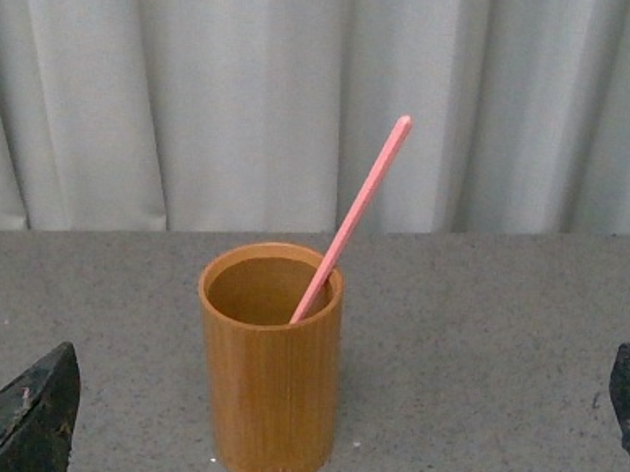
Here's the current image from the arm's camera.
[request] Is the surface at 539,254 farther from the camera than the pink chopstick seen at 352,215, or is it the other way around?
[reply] the surface at 539,254
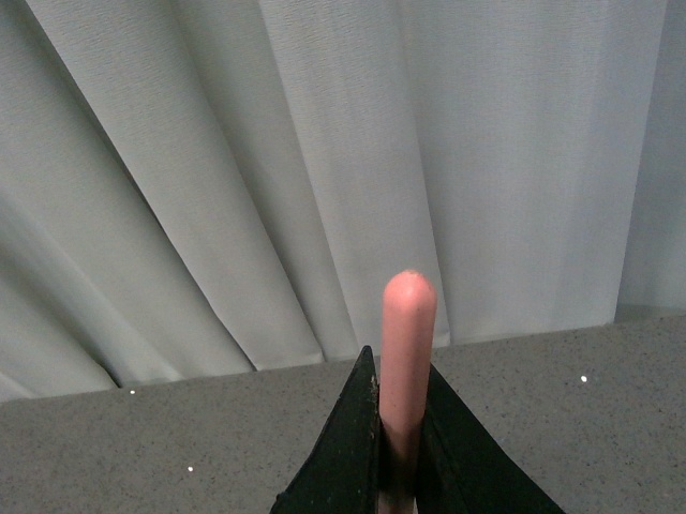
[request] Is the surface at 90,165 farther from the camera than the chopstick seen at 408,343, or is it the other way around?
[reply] the surface at 90,165
